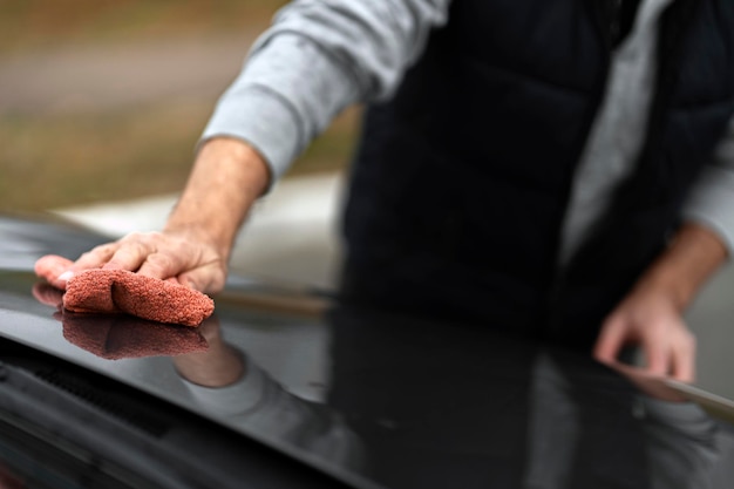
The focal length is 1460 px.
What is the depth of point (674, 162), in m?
1.786
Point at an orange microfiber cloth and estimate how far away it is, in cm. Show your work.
Position in the image: (127, 294)
Endpoints: (35, 271), (211, 311)
Apparent size = sqrt((211 - 35)**2 + (311 - 271)**2) = 180 px
Physical size ~ 15.0 cm
Distance = focal length * physical size / apparent size = 1460 * 15.0 / 180 = 121.7 cm
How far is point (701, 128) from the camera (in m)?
1.777
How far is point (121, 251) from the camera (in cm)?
127.5
